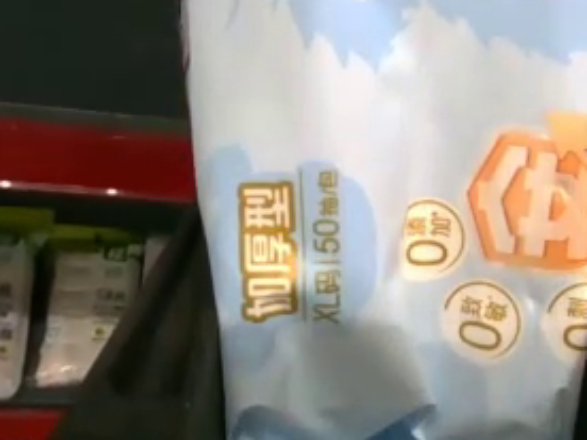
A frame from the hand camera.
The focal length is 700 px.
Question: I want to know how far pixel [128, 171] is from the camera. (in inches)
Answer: 15.6 in

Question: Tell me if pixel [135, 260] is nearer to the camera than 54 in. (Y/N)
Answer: Y

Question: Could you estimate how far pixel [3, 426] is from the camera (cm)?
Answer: 70.5 cm

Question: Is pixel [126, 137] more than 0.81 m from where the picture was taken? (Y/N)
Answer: N

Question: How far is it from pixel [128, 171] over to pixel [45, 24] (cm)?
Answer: 11.6 cm

